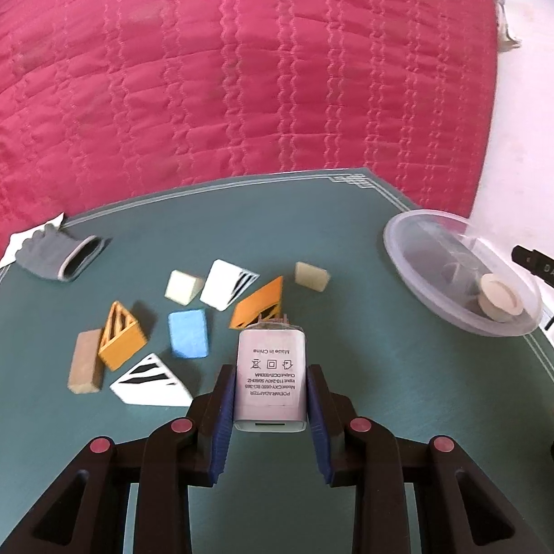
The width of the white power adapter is 0.028 meters.
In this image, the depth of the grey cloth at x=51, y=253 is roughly 0.309 meters.
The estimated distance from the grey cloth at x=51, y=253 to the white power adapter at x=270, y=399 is 0.397 meters.
